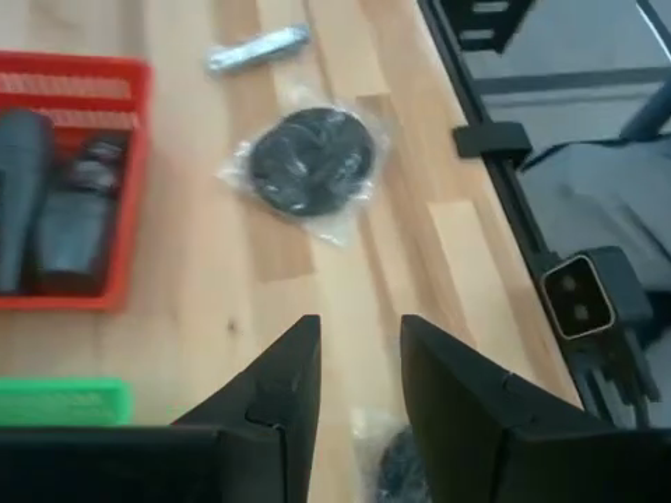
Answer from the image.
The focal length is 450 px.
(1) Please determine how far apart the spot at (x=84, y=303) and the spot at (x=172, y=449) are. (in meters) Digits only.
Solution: 0.199
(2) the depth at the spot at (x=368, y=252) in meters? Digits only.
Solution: 0.298
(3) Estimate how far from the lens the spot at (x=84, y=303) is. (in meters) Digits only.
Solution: 0.203
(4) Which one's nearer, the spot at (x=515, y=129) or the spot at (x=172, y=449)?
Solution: spot at (x=172, y=449)
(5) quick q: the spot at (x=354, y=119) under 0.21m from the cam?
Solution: no
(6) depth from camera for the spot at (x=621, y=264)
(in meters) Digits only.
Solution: 0.256
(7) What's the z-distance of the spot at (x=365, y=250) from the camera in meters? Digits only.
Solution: 0.298
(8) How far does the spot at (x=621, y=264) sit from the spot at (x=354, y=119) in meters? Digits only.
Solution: 0.195
